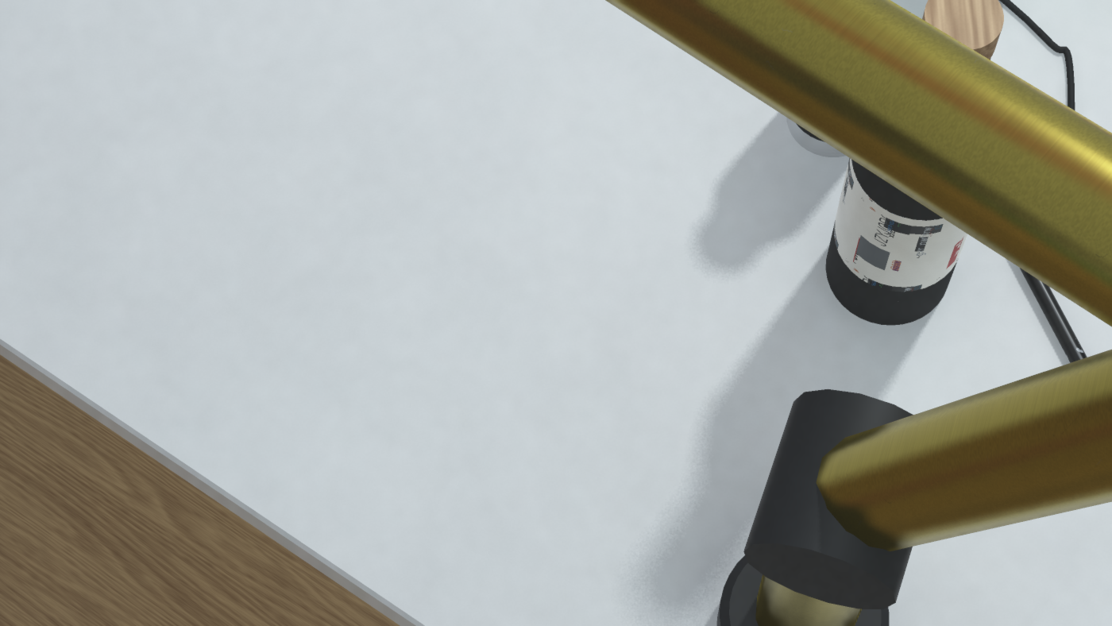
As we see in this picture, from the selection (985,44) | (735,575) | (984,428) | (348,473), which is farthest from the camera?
(348,473)

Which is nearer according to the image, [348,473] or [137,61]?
[348,473]

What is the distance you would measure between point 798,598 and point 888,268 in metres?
0.19

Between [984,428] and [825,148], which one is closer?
[984,428]

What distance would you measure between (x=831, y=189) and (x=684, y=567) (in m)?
0.21

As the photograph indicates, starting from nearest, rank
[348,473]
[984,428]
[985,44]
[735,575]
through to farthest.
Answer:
[984,428]
[985,44]
[735,575]
[348,473]

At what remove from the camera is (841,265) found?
941 mm

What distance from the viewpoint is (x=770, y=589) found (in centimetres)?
81.3

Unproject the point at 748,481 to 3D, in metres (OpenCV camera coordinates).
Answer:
(0.090, 0.078, 0.936)

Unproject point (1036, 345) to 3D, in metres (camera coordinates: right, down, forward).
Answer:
(0.229, 0.016, 0.959)

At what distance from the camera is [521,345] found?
3.168ft

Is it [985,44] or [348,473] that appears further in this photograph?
[348,473]

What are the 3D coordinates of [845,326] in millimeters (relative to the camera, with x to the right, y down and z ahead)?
(139, 6, 965)

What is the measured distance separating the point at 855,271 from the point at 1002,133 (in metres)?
0.40

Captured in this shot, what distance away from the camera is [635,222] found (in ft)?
3.25

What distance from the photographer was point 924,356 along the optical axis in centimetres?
95.8

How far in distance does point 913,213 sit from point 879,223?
0.02m

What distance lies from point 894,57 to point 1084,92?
49.6 centimetres

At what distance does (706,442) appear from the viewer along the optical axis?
94.4 cm

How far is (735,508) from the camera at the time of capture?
0.93m

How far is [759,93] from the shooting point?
579 mm

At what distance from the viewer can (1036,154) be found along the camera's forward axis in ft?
1.74

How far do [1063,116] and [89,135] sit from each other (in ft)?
1.99
